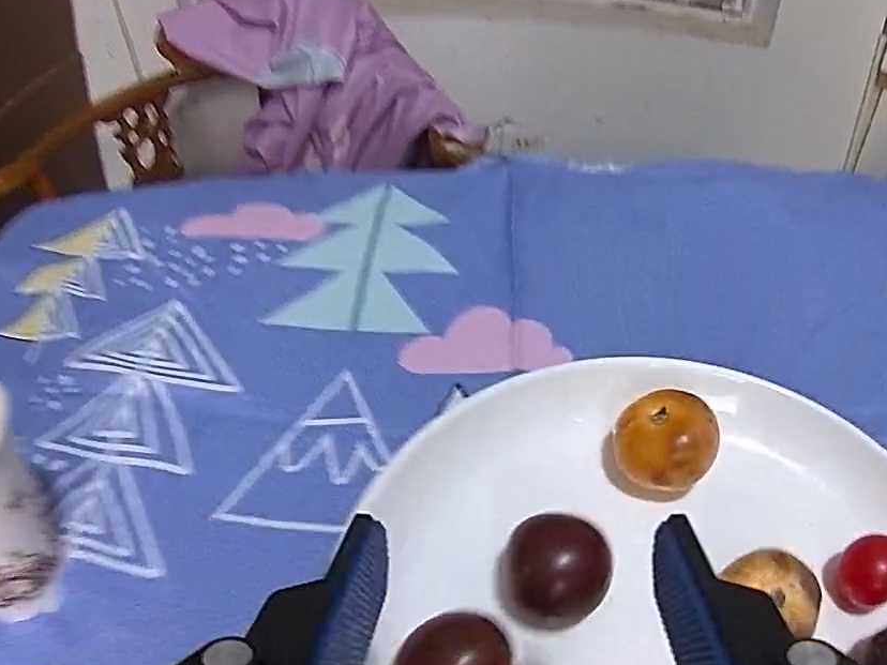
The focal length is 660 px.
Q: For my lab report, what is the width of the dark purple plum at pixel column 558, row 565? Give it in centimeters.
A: Around 3.8 centimeters.
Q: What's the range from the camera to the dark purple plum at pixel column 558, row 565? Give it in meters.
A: Around 0.212 meters.
